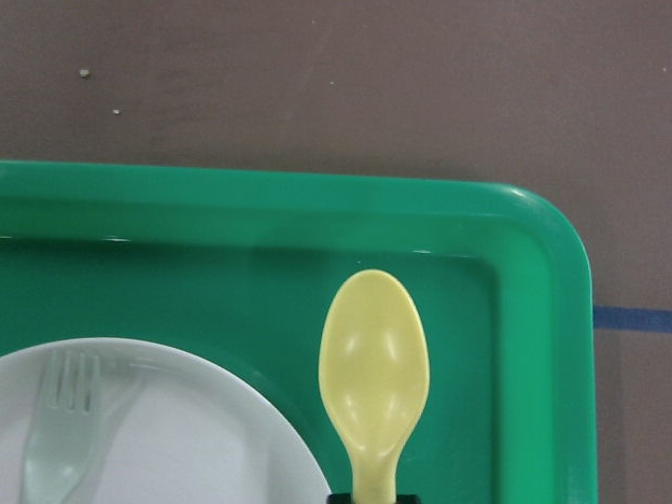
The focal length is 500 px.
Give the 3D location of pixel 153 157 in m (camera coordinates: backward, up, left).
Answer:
(-0.214, 0.040, 0.078)

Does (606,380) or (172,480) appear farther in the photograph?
(606,380)

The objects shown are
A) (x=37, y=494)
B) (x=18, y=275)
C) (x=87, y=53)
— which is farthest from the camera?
(x=87, y=53)

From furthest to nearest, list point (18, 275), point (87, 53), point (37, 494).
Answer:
1. point (87, 53)
2. point (18, 275)
3. point (37, 494)

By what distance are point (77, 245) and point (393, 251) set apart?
13.0 cm

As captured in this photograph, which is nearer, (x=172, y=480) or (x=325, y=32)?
(x=172, y=480)

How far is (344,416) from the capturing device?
0.488 feet

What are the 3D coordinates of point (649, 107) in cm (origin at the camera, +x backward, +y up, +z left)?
(-22.8, 6.6, -14.3)

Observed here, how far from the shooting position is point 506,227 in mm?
191

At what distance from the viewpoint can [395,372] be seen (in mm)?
151

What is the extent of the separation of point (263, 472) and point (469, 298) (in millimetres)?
106

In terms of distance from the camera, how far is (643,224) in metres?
0.219

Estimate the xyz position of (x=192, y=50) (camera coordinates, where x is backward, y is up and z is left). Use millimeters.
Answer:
(-223, 90, 64)

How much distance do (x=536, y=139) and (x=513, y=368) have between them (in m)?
0.102

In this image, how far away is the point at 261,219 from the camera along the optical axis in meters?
0.193

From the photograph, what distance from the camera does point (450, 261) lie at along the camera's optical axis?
211 mm

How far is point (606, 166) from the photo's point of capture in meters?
0.223

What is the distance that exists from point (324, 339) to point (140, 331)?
0.287 feet

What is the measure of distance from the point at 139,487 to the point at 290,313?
85 mm

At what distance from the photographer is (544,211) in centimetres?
18.5

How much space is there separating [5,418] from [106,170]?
0.323 feet

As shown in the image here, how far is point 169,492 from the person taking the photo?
18.6 centimetres

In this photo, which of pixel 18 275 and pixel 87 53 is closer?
pixel 18 275
